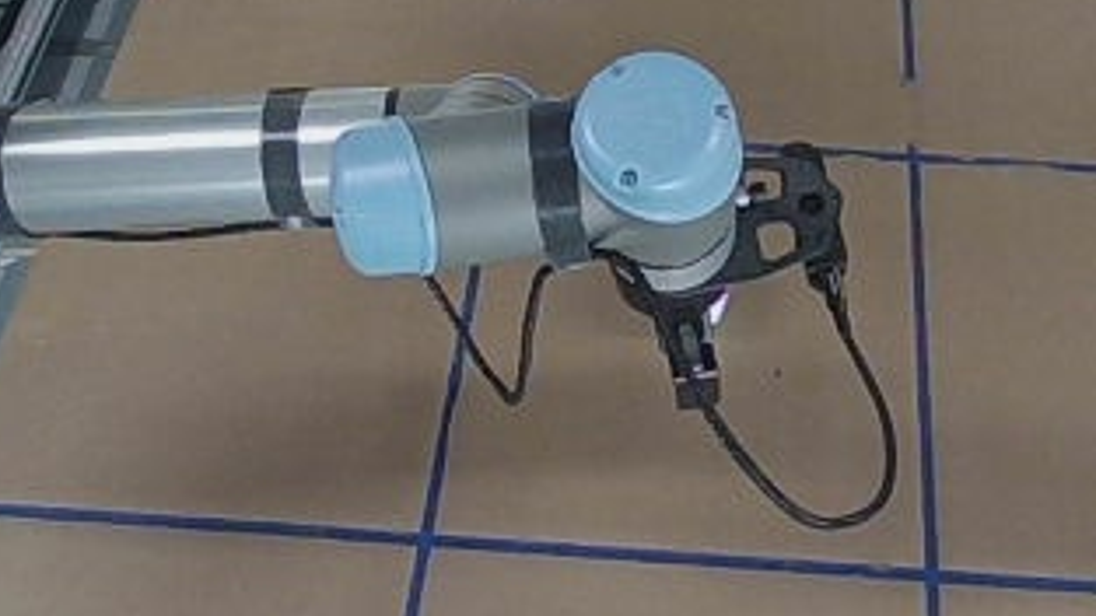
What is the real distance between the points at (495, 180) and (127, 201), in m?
0.258
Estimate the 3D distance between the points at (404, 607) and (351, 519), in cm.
8.6
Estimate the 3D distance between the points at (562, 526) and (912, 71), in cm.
57.9
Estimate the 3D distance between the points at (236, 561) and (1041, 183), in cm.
78.6
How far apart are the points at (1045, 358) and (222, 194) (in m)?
0.714
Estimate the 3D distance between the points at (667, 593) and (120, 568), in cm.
42.9
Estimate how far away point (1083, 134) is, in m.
1.258
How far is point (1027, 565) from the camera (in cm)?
101.2
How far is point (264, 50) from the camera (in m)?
1.316
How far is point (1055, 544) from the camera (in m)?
1.021
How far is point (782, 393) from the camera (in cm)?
109.3
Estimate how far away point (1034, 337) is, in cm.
112.8
